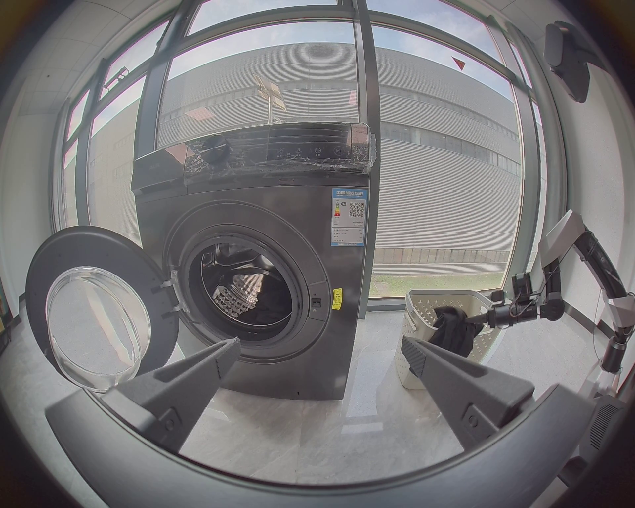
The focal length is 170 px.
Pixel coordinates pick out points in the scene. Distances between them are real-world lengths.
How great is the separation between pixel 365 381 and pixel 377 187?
2.897 feet

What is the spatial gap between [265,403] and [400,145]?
133.9 cm

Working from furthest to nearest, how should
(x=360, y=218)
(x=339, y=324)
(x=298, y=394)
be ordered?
(x=298, y=394) > (x=339, y=324) > (x=360, y=218)

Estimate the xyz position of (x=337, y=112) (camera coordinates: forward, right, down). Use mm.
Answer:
(806, 111, -794)

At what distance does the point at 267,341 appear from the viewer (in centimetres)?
42.7

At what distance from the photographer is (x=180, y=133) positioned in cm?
82.7

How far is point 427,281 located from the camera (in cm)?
102.4

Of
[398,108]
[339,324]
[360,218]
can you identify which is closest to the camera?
[360,218]

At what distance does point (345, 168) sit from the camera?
284 millimetres

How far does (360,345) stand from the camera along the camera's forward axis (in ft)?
2.614

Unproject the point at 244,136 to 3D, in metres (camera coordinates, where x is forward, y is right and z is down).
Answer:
(0.276, -0.141, -0.224)

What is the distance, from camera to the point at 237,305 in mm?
513

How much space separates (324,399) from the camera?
51.0 cm

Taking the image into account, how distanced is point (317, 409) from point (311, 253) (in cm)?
58.4

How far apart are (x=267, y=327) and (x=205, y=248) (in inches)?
11.53

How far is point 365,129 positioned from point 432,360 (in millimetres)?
349

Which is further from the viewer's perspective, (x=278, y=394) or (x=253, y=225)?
(x=278, y=394)

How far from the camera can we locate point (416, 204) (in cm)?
86.5

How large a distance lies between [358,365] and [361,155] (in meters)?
0.800

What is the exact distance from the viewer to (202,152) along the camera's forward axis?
0.904ft

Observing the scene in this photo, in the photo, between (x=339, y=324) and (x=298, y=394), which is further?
(x=298, y=394)

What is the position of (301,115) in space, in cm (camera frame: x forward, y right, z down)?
(81.4, -9.4, -77.6)

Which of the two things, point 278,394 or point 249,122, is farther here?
point 249,122
